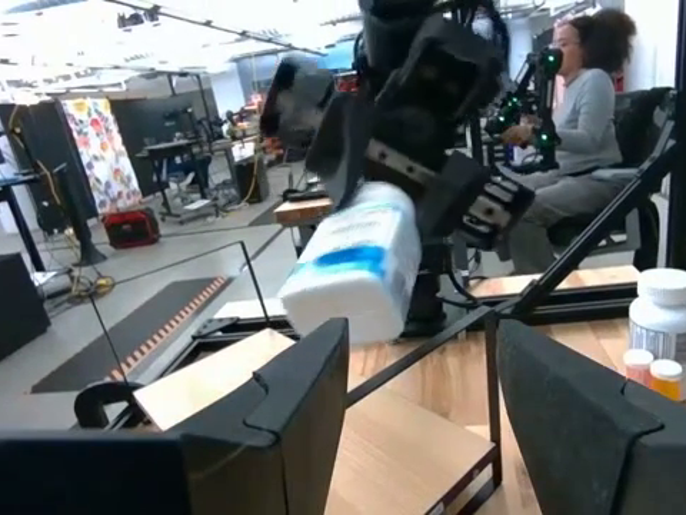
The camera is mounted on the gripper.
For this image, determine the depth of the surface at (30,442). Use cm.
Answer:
3.7
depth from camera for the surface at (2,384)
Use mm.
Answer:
2683
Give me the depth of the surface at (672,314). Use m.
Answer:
0.421
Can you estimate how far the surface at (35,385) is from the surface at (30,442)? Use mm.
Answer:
3108
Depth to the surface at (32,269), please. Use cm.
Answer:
395.6
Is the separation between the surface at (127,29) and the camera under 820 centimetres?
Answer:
Yes
